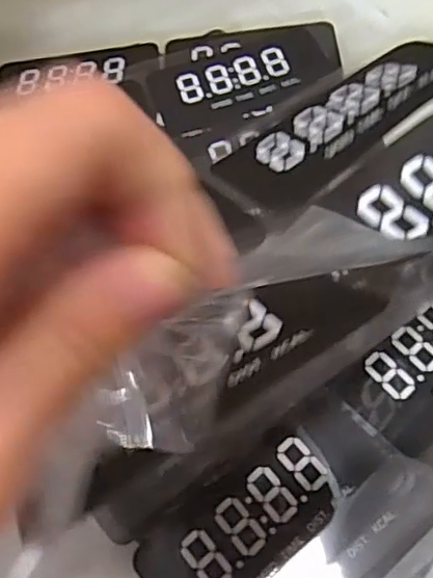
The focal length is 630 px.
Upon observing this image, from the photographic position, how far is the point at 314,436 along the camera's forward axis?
28.0cm

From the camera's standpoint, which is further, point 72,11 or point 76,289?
point 72,11

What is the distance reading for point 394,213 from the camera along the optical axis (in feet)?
0.656

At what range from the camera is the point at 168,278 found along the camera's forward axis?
124 millimetres

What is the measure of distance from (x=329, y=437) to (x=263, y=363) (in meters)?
0.125

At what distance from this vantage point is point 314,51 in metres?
0.399

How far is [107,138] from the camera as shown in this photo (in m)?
0.102

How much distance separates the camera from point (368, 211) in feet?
0.664

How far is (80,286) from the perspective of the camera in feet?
0.390

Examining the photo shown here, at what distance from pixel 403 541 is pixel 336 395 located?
67 millimetres

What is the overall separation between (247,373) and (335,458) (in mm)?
127

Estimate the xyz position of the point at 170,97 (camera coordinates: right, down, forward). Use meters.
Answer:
(-0.028, -0.119, 0.391)

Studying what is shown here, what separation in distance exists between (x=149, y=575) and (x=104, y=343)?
0.175 m

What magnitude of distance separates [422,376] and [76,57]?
30.4 centimetres

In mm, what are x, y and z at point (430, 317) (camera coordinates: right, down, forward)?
(105, 14, 305)

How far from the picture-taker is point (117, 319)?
0.397 feet

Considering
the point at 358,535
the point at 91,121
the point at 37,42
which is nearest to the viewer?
the point at 91,121

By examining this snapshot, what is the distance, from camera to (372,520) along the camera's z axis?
0.852 ft

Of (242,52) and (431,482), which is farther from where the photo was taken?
(242,52)

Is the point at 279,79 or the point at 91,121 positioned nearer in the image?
the point at 91,121

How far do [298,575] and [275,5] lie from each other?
0.355m

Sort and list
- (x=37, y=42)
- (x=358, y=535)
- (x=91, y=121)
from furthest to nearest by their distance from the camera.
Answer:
(x=37, y=42) → (x=358, y=535) → (x=91, y=121)

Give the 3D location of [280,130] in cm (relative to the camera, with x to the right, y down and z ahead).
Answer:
(2.6, -6.4, 25.4)
